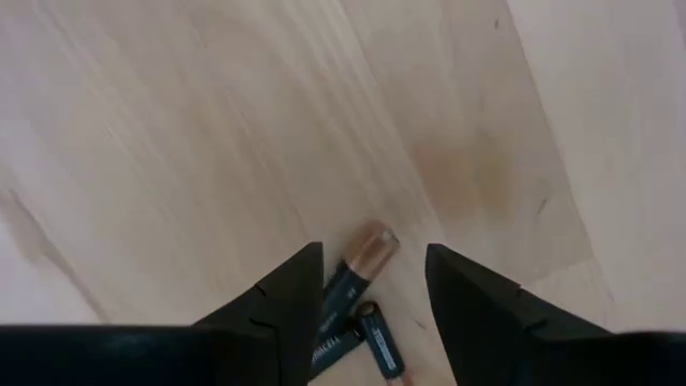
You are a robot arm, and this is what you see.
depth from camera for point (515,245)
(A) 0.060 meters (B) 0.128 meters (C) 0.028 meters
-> (B) 0.128 meters
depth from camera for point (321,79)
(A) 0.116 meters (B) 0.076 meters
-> (A) 0.116 meters
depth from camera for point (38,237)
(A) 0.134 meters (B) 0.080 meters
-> (A) 0.134 meters
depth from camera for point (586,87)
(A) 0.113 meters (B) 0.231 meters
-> (A) 0.113 meters
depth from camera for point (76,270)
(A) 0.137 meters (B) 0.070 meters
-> (A) 0.137 meters
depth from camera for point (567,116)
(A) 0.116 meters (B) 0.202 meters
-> (A) 0.116 meters
